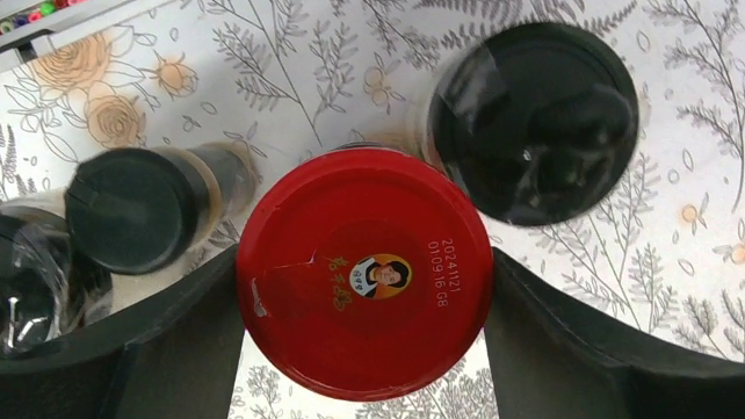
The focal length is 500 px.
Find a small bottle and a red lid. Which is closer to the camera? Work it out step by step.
Small bottle: pixel (150, 197), depth ≈ 15.1 cm
Red lid: pixel (364, 253), depth ≈ 12.3 cm
Comparison: 12.3 < 15.1
Closer to the camera: red lid
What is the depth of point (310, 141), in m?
0.254
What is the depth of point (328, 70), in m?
0.250
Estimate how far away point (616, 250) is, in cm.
26.6
